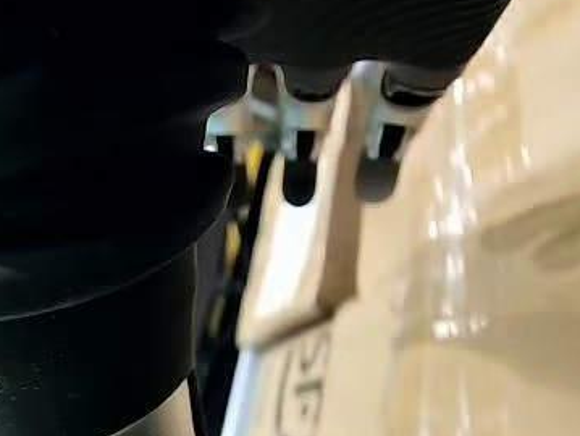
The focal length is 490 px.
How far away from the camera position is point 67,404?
6.3cm

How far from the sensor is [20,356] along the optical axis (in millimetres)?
58

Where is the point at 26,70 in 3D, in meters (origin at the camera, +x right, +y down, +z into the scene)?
(-0.024, -0.014, 0.044)

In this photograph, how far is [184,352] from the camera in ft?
0.246

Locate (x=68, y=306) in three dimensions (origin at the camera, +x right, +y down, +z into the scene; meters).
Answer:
(-0.026, 0.010, 0.054)

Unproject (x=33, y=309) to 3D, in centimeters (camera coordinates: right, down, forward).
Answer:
(-2.8, 1.0, 5.0)

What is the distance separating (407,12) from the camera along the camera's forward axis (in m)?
0.072

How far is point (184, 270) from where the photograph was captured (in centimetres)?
6.8

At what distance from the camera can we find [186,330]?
7.4cm

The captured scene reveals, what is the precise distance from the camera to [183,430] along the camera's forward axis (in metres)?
0.080

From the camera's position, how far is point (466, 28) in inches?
3.05

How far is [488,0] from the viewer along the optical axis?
0.073 metres
